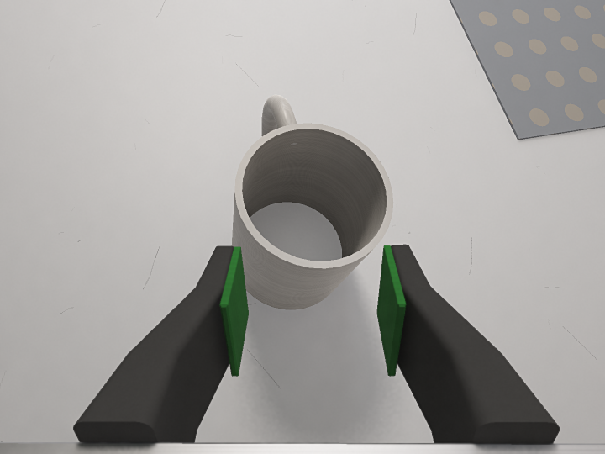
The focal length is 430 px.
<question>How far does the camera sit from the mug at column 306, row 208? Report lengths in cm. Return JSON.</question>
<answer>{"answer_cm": 26.6}</answer>
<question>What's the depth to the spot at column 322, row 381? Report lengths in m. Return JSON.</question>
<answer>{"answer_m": 0.233}</answer>
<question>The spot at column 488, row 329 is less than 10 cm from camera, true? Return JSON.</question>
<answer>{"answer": false}</answer>
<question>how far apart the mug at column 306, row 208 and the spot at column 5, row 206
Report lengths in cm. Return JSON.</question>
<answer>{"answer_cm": 16.8}</answer>
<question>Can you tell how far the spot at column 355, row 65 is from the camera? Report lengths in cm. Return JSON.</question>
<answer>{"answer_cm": 32.1}</answer>
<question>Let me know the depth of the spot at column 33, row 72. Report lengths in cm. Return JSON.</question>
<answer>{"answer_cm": 27.4}</answer>
